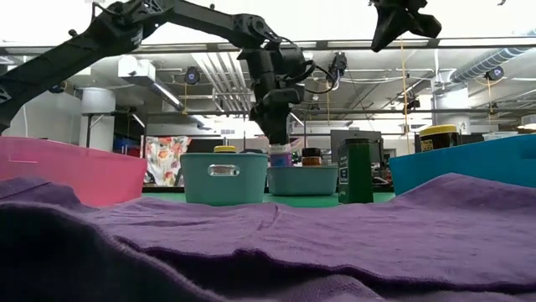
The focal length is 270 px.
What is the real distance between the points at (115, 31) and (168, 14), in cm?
10.8
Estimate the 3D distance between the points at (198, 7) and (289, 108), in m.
0.26
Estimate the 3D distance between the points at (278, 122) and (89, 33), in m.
0.36
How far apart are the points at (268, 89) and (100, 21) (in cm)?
31.2
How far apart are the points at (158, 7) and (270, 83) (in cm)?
24.7
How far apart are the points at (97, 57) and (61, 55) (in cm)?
5.4
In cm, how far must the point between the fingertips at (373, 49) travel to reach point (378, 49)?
0.9
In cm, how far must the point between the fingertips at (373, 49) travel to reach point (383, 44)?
1.7
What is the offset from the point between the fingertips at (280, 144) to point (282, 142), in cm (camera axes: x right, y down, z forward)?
0.4, -0.5, -2.3
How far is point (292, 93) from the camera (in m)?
0.52
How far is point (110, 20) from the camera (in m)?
0.45
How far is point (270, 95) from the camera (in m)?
0.51
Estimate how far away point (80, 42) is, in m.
0.44
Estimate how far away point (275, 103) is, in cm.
50.6
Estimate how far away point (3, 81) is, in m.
0.39
